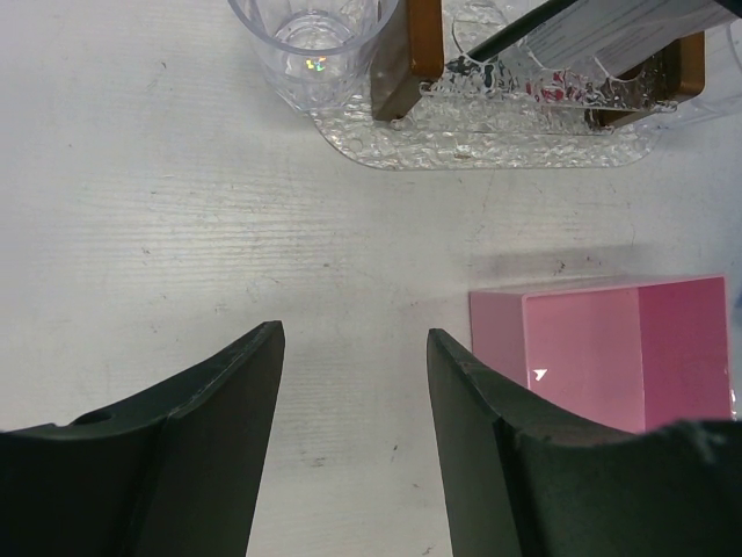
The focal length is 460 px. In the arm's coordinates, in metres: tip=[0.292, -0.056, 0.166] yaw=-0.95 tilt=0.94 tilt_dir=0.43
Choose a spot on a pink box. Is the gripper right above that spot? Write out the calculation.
Pink box: pixel (630, 353)
Where the gripper would land: (305, 316)
Gap right in the image ≈ 0.252 m
Gap up in the image ≈ -0.030 m
Image right, in the arm's axes = (cos(yaw), sin(yaw)) = (cos(-0.95), sin(-0.95)) = (0.582, -0.813)
Image up, in the arm's axes = (-sin(yaw), cos(yaw)) = (0.813, 0.582)
Move = gap right × image right + gap up × image up = 0.252 × (0.582, -0.813) + (-0.030) × (0.813, 0.582) = (0.122, -0.222) m
Goal = tip + move = (0.292, -0.056) + (0.122, -0.222) = (0.414, -0.278) m
Length of the move = √(0.122² + (-0.222)²) = 0.253 m
Lined up (within 0.02 m)? 0.253 ≥ 0.02, so no
